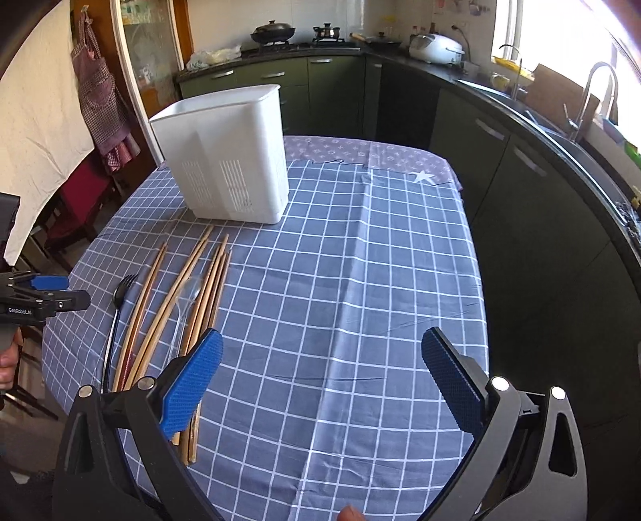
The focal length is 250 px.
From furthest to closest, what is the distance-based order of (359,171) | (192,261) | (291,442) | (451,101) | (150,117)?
(150,117) > (451,101) > (359,171) > (192,261) > (291,442)

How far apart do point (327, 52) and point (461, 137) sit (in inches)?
44.80

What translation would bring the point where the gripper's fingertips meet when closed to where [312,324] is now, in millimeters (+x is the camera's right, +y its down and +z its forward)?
(-6, 19, 93)

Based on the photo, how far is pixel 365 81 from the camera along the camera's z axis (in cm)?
136.1

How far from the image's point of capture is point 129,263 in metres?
0.275

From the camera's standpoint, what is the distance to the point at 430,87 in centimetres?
74.3

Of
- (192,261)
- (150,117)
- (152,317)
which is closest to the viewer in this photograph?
(152,317)

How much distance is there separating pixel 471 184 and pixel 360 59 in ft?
4.060

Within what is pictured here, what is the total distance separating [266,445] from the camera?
0.519ft

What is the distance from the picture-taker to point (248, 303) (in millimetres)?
237

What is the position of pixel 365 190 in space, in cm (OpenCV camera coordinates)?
(6.6, -10.3, 33.0)

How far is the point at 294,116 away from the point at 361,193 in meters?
1.578

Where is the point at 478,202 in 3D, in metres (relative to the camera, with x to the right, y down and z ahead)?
(0.553, -0.214, 0.707)

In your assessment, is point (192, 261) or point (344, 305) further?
point (192, 261)

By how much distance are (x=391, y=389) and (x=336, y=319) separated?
82 mm

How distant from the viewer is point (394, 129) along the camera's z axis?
1.213 m

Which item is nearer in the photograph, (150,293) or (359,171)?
(150,293)

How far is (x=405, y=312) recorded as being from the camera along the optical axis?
225 mm

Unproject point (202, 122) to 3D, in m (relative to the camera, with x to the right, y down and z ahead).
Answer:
(-0.110, -0.134, 0.187)

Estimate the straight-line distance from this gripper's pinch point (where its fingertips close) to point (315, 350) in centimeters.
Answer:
8.8

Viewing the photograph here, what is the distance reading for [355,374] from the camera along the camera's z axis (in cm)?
19.4

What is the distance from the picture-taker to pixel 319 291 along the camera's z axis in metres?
0.243

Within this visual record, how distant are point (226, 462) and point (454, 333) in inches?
9.43

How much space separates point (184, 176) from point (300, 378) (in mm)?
255

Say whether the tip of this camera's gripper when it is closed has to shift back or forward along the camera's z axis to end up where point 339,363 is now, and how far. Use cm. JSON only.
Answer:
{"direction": "forward", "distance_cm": 7.1}

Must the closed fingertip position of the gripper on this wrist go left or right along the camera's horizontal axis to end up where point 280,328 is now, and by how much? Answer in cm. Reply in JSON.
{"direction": "left", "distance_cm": 3.6}
